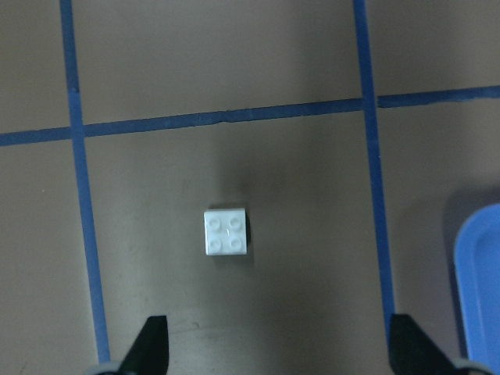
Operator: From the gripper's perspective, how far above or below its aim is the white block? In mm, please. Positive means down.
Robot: -16
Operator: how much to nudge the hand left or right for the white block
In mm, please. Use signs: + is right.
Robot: -35
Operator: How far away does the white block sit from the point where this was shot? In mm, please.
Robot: 281
